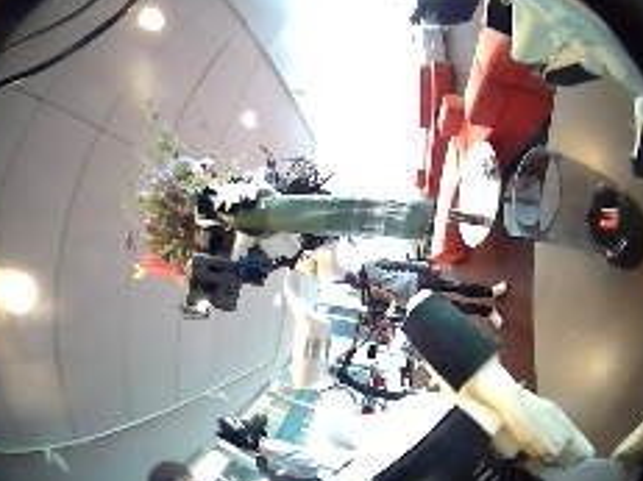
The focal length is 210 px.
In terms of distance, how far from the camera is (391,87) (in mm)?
3798

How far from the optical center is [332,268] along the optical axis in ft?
1.634

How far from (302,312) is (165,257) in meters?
0.313

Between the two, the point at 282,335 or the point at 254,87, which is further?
the point at 282,335

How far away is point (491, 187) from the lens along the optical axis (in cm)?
129.8

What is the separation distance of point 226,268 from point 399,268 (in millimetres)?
1889

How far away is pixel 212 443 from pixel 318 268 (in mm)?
3005

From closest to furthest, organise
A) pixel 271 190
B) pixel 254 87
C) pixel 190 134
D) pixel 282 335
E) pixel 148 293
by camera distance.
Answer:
pixel 271 190
pixel 148 293
pixel 190 134
pixel 254 87
pixel 282 335

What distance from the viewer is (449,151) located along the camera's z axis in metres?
2.451

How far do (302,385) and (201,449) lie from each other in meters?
2.681

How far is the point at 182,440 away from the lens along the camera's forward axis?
1.253m

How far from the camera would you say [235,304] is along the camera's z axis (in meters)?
0.239

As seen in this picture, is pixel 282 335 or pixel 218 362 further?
pixel 282 335

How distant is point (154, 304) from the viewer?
132.3cm

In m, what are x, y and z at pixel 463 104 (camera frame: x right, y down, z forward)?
(1.474, -1.470, 1.751)

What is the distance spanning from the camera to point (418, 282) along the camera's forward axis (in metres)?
1.737

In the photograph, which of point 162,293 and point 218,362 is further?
point 218,362

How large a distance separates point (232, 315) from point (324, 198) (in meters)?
2.641

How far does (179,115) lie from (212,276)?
2.080m

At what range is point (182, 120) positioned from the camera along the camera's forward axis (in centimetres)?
154.1

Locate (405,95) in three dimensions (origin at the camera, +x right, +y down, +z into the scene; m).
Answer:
(1.736, -3.055, 3.806)

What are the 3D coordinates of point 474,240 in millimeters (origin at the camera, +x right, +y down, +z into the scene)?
(1274, -36, 1537)

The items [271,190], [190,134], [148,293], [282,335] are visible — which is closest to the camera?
[271,190]
